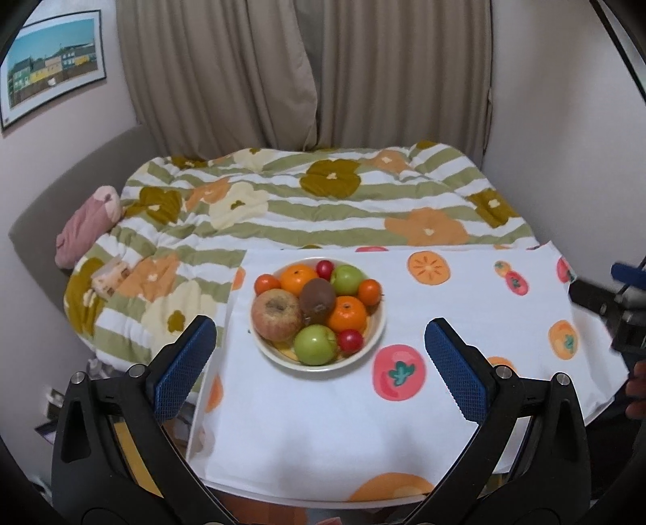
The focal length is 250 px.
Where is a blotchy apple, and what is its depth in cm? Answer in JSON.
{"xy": [277, 318], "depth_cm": 29.8}
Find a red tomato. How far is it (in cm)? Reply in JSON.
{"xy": [398, 367], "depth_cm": 29.9}
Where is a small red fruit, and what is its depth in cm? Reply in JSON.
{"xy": [351, 341], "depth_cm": 29.1}
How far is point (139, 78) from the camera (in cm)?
92.5
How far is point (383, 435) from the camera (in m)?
0.230
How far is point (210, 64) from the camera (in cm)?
96.1
